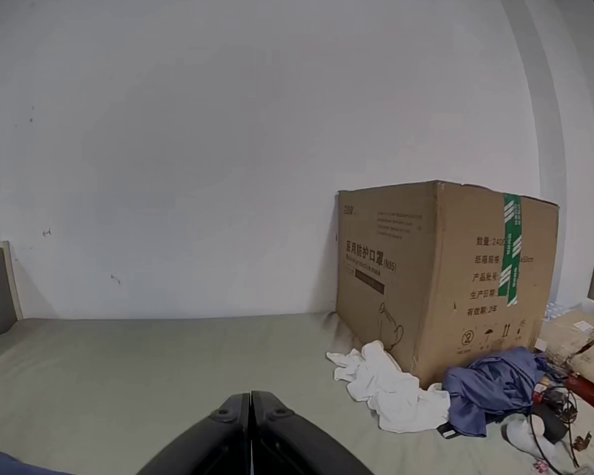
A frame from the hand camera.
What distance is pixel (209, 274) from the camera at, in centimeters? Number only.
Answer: 106.3
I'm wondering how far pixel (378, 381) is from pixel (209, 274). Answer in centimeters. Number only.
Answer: 74.6
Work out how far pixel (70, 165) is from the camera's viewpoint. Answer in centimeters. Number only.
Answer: 89.9
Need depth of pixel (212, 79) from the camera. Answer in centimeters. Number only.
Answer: 98.8
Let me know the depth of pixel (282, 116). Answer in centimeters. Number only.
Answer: 105.7
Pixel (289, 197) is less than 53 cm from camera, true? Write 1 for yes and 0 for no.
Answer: 0
